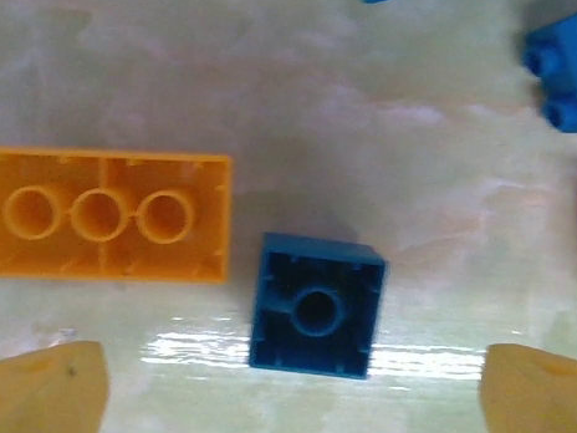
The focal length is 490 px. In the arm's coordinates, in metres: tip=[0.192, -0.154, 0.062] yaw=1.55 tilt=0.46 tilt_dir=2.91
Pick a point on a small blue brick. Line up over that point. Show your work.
Small blue brick: at (318, 288)
Going straight down, the gripper lands at: (280, 292)
Error right in the picture ≈ 0.009 m
Error up in the picture ≈ 0.001 m
Picture right, in the arm's axes = (cos(yaw), sin(yaw)) = (cos(1.55), sin(1.55)) = (0.021, 1.000)
Picture up, in the arm's axes = (-sin(yaw), cos(yaw)) = (-1.000, 0.021)
Move = error right * picture right + error up * picture up = 0.009 * (0.021, 1.000) + 0.001 * (-1.000, 0.021) = (-0.001, 0.009) m
Goal = tip + move = (0.192, -0.154) + (-0.001, 0.009) = (0.191, -0.145) m
Length of the move = sqrt((-0.001)^2 + 0.009^2) = 0.009 m
Lined up before the move (within 0.02 m)? 0.009 < 0.02, so yes
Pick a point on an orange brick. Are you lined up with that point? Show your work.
Orange brick: at (47, 213)
Going straight down, the gripper lands at: (280, 292)
Error right in the picture ≈ -0.060 m
Error up in the picture ≈ 0.020 m
Picture right, in the arm's axes = (cos(yaw), sin(yaw)) = (cos(1.55), sin(1.55)) = (0.021, 1.000)
Picture up, in the arm's axes = (-sin(yaw), cos(yaw)) = (-1.000, 0.021)
Move = error right * picture right + error up * picture up = -0.060 * (0.021, 1.000) + 0.020 * (-1.000, 0.021) = (-0.021, -0.060) m
Goal = tip + move = (0.192, -0.154) + (-0.021, -0.060) = (0.171, -0.214) m
Length of the move = sqrt((-0.021)^2 + (-0.060)^2) = 0.064 m
Lined up (within 0.02 m)? 0.064 >= 0.02, so no
